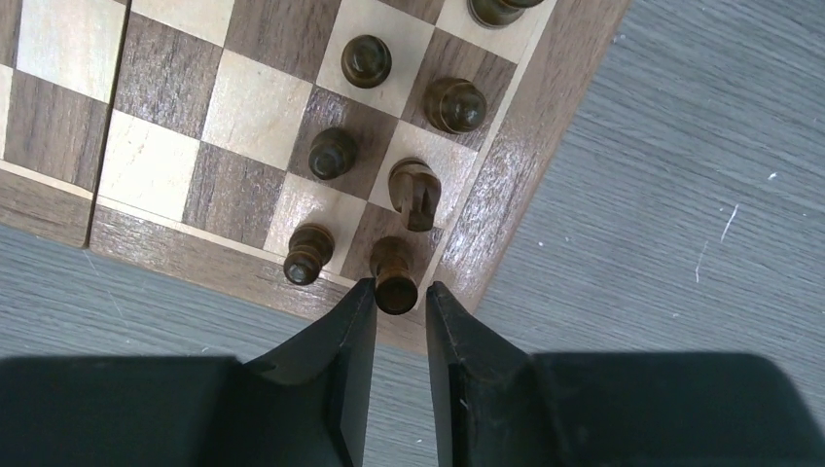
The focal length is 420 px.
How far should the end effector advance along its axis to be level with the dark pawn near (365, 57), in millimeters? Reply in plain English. The along-axis distance from the fingertips to the dark pawn near (365, 57) works out to 34 mm.
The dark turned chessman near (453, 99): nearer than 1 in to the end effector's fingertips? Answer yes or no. no
